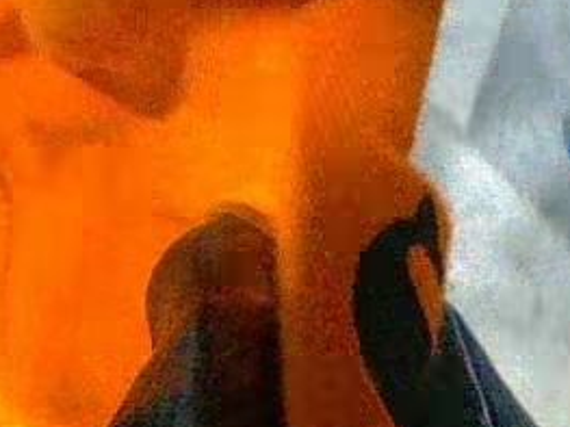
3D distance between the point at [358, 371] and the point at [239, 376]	0.9 cm
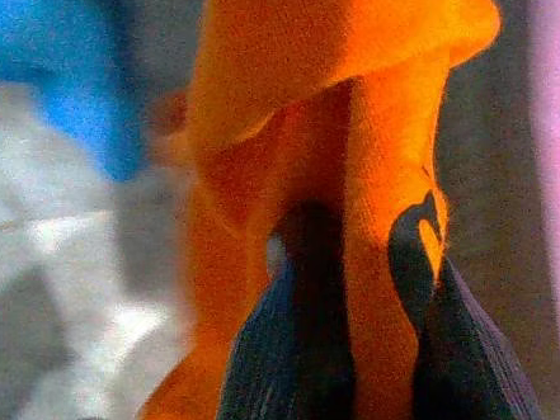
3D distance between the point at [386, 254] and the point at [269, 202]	3.8 cm
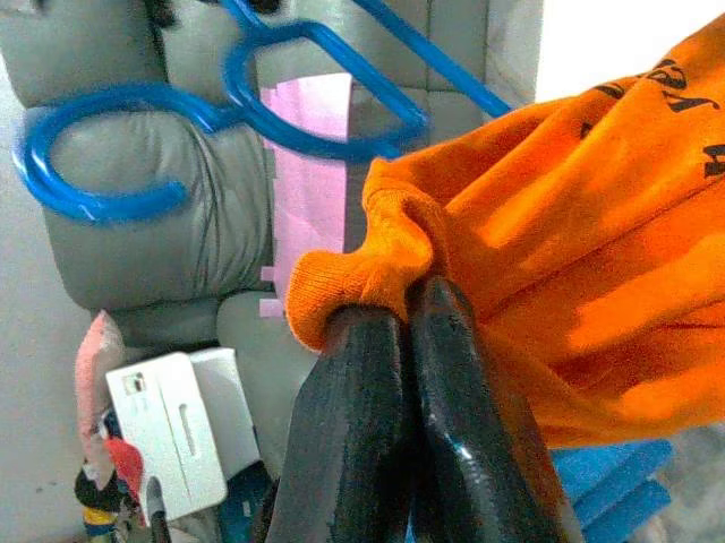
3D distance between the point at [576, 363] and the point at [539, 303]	1.7 cm
